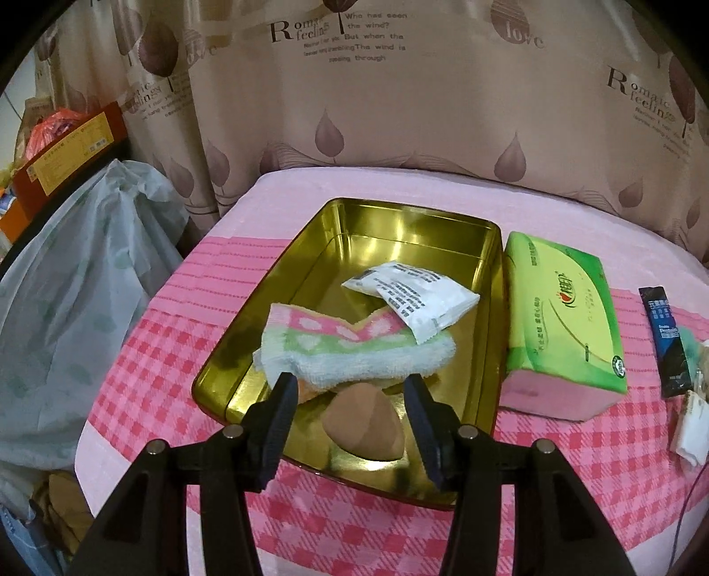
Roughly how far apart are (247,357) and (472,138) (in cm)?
40.2

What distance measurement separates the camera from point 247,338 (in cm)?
19.2

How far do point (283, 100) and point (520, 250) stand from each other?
0.435 metres

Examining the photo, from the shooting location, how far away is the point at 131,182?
48.1 cm

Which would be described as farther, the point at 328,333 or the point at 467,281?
the point at 467,281

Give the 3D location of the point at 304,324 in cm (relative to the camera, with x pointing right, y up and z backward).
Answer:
(-2.9, -1.2, -17.4)

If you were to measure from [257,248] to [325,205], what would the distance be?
0.105 m

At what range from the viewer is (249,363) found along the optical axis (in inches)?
7.87

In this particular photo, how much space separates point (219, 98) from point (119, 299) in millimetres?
507

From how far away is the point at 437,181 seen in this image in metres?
0.372

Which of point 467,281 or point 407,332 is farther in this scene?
point 467,281

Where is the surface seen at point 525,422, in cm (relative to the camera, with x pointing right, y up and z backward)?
(12.6, -8.4, -15.2)

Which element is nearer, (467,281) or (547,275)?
(547,275)

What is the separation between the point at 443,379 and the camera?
184mm

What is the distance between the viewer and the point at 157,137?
33.3 centimetres

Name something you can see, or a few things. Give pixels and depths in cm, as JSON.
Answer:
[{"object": "white packet", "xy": [411, 302], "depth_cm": 17.5}, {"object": "striped towel", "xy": [355, 355], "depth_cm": 15.5}]

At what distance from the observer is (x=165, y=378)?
0.205m

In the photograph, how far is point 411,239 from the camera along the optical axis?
0.277 metres
